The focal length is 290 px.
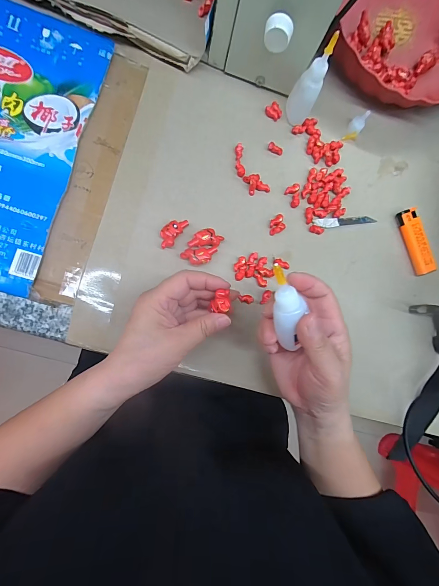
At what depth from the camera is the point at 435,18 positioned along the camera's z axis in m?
0.417

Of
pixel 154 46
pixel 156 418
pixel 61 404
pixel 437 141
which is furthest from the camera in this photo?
pixel 437 141

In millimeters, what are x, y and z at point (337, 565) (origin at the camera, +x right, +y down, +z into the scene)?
(79, 182, 184)

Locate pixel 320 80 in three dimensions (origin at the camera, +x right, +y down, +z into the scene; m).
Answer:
(0.104, -0.218, 0.322)

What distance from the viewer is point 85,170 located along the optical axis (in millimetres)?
314

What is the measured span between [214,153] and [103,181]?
0.414 ft

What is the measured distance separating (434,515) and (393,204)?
1424 millimetres

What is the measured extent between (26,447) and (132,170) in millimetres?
283

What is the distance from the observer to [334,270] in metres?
0.353

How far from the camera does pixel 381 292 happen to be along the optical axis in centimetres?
35.5

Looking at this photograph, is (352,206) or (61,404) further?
(352,206)

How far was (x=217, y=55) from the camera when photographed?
34.6 centimetres

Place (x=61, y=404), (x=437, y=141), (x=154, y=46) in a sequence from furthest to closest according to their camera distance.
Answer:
1. (x=437, y=141)
2. (x=154, y=46)
3. (x=61, y=404)

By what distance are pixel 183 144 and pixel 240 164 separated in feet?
0.219

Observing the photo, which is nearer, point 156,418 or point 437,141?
point 156,418

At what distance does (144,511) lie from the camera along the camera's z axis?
23.3 cm

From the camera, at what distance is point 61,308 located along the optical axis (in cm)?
29.6

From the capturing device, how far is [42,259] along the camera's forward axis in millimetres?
294

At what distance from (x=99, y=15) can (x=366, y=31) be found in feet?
1.014

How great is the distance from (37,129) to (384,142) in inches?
15.84

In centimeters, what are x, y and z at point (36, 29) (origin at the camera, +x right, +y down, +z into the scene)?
(-19.2, -27.3, 32.4)

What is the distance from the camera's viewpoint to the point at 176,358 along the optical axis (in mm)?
243

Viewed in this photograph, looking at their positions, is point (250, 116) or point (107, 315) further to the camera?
point (250, 116)
